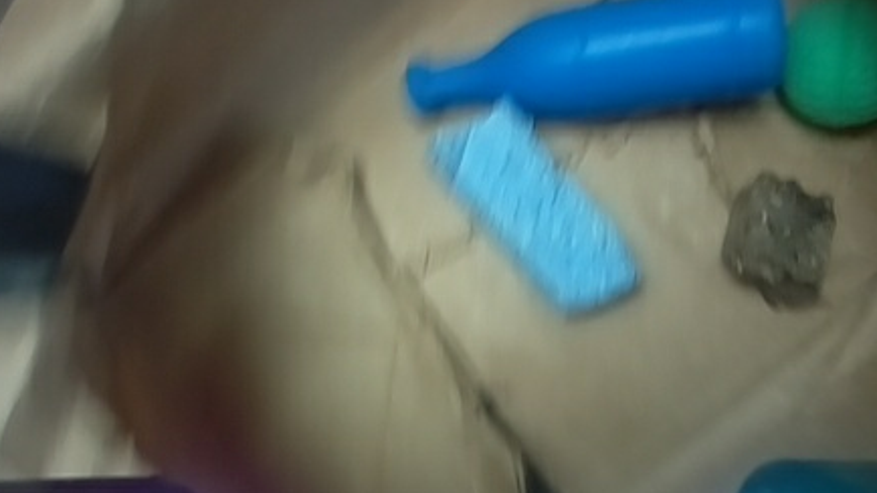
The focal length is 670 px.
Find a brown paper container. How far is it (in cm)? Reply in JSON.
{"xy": [249, 95], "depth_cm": 21.8}
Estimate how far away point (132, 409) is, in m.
0.222
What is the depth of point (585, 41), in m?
0.188
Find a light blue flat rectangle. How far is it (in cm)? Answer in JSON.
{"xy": [534, 211], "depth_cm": 19.3}
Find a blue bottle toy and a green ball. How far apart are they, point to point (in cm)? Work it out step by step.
Blue bottle toy: at (623, 53), depth ≈ 18.5 cm
Green ball: at (851, 59), depth ≈ 18.5 cm
Difference across the image ≈ 6.7 cm
Depth difference = 18.5 - 18.5 = 0.0 cm
Distance = √(difference across the image² + depth difference²) = √(6.7² + 0.0²) = 6.7 cm
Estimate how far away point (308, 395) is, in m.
0.219
